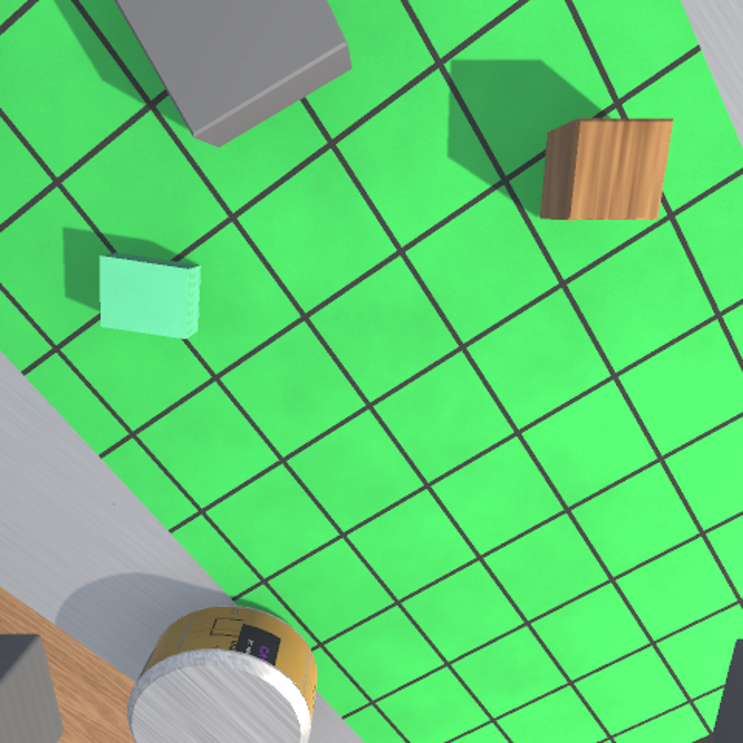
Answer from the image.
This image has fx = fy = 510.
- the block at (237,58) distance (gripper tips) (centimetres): 17.0
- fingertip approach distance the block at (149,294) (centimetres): 13.3
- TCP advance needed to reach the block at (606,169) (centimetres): 11.8
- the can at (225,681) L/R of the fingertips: left
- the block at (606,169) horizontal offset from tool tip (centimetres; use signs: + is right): +7.1
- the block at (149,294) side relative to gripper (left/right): left
